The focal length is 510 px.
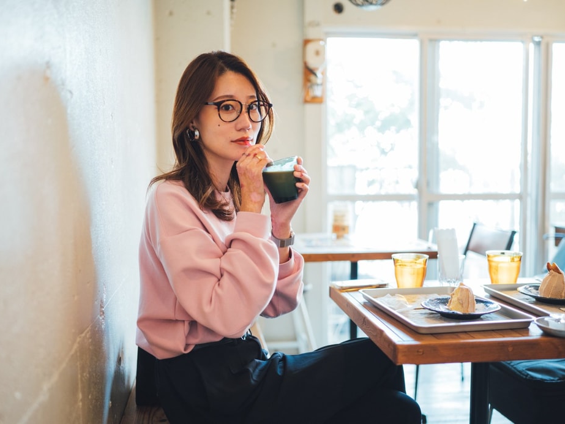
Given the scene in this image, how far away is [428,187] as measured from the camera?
363cm

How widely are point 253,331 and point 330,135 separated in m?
1.76

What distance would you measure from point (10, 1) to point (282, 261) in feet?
2.82

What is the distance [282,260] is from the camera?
132 cm

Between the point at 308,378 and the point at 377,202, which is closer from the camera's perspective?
the point at 308,378

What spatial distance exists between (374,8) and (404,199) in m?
1.41

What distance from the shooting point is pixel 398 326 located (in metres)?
1.06

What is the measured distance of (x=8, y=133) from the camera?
0.65 m

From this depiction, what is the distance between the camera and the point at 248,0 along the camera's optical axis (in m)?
3.35

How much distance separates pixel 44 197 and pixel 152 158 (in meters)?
1.56

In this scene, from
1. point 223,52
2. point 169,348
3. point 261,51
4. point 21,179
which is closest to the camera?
point 21,179

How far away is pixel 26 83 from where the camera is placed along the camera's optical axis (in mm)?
713

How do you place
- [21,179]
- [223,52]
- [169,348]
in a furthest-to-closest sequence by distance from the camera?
1. [223,52]
2. [169,348]
3. [21,179]

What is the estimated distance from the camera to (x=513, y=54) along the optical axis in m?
3.65

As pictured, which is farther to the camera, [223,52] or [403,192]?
[403,192]

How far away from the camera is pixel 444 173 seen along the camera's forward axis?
3651 mm

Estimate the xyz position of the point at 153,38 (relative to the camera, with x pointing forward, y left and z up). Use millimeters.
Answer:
(2350, 601, 808)

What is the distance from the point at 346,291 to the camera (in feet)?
4.68

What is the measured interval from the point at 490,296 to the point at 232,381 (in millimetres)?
701

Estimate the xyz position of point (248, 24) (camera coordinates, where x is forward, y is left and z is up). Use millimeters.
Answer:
(3358, 227, 1239)

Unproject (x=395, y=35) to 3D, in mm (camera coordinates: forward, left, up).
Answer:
(3553, -789, 1227)

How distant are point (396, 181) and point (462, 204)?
0.52 m

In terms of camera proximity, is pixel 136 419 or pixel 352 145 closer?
pixel 136 419
